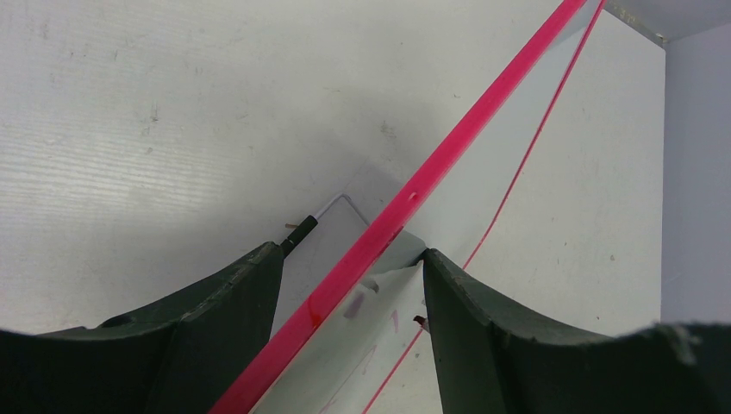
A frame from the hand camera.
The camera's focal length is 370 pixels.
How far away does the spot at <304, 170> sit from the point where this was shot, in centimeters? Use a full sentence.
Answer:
The spot at <304, 170> is at a depth of 30.9 centimeters.
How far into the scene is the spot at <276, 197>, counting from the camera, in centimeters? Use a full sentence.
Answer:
Looking through the camera, the spot at <276, 197> is about 29.7 centimeters away.
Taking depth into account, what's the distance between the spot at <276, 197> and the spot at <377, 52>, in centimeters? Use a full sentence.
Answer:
Measured in 3D, the distance from the spot at <276, 197> to the spot at <377, 52> is 17.1 centimeters.
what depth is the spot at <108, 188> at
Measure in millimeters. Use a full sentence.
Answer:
The spot at <108, 188> sits 238 millimeters from the camera.
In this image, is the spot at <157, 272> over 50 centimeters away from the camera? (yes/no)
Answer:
no
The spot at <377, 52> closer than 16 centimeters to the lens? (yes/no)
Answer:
no
